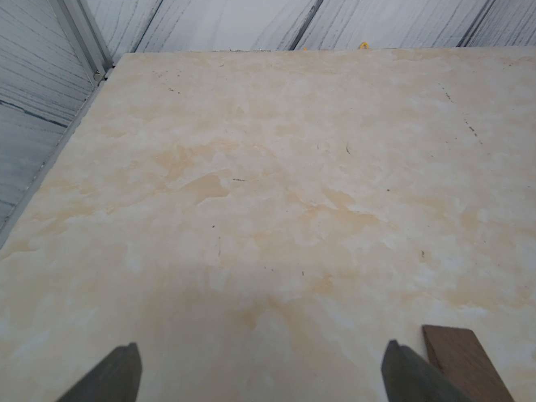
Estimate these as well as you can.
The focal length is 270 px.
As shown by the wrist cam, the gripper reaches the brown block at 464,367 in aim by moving down.
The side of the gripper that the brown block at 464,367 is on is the right.
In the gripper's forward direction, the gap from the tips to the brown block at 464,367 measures 1.2 inches.
